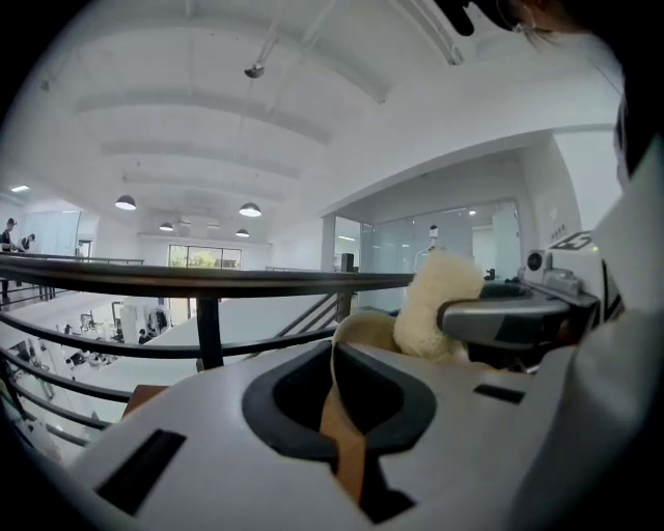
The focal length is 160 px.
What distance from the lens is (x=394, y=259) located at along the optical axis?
4000mm

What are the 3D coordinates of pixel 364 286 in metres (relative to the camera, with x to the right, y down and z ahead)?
(0.157, 0.099, 0.693)

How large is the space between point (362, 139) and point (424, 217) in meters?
2.238

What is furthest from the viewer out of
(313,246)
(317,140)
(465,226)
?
(313,246)

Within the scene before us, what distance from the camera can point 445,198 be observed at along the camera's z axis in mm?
2674

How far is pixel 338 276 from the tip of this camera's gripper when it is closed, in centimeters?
49.6

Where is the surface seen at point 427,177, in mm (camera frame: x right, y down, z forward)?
(2073, -1851, 2740)

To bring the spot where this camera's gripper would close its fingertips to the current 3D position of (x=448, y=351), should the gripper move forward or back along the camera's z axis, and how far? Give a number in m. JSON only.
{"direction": "back", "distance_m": 0.019}

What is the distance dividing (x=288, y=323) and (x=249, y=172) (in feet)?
13.622

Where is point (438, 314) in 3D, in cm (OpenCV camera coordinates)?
(8.0, 3.7, 9.9)

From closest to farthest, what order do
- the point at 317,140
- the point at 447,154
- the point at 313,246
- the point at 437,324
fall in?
the point at 437,324
the point at 447,154
the point at 317,140
the point at 313,246

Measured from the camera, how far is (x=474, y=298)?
3.60 inches

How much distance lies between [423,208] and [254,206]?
3.997 meters

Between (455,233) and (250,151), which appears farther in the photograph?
(250,151)

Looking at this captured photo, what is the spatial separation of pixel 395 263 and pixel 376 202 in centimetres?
173.8

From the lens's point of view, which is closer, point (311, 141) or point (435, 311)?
point (435, 311)

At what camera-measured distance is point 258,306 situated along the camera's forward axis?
6.053 ft

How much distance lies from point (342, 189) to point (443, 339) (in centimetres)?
281.8

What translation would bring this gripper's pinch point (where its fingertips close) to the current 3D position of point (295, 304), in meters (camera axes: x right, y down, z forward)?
(-0.497, 0.502, 2.019)

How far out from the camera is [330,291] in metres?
0.594

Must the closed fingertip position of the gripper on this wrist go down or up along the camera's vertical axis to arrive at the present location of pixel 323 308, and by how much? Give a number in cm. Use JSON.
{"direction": "down", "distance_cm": 64.3}

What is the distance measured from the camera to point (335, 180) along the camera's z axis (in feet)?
8.972

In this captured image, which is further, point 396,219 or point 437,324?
point 396,219

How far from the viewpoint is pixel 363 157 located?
6.991 feet

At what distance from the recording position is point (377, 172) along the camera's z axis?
1911 millimetres

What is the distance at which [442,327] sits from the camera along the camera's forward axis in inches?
3.70

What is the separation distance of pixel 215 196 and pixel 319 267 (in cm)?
469.7
